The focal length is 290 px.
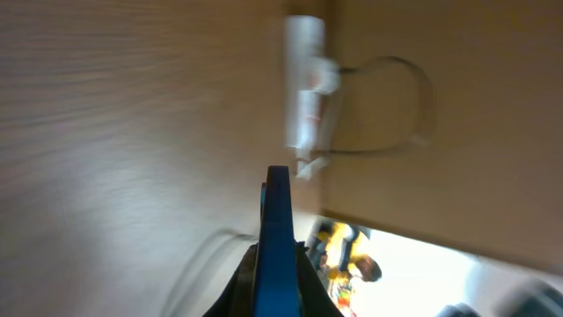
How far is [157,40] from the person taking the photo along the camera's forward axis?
19.2 centimetres

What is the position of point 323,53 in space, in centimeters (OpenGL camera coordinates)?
(9.6, 24.7, -66.6)

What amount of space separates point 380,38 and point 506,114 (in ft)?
1.176

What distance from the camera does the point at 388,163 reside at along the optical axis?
86.5cm

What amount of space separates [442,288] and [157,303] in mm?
3132

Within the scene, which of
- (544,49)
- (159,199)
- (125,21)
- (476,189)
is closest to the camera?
(125,21)

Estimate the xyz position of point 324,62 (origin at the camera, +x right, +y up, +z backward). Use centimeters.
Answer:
(6.3, 14.5, -42.7)

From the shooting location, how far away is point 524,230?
2.572ft

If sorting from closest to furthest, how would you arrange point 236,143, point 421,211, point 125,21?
point 125,21, point 236,143, point 421,211

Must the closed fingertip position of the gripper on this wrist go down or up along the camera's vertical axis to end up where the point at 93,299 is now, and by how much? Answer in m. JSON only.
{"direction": "down", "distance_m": 0.051}

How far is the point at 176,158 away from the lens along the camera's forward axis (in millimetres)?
227

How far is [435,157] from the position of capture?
0.799 m

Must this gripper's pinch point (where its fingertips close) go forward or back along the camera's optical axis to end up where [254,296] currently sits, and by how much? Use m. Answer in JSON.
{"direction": "back", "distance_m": 0.031}

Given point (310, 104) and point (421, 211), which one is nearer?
point (310, 104)

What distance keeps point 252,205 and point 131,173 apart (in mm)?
217

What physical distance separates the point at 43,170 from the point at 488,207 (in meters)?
0.969

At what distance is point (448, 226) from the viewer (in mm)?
869

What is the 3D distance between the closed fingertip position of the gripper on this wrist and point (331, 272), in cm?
297.2

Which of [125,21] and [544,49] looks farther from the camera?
[544,49]

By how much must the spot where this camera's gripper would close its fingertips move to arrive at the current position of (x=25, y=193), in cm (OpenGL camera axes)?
(-11.7, 1.8, -3.5)

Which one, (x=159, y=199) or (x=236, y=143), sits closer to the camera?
(x=159, y=199)

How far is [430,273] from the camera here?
8.755 feet

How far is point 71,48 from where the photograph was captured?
14.1cm

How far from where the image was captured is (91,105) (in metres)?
0.154

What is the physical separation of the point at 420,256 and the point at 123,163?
117.19 inches

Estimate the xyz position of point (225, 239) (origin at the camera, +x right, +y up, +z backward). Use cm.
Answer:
(-6.4, -9.1, -32.4)

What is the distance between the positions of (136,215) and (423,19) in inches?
29.75
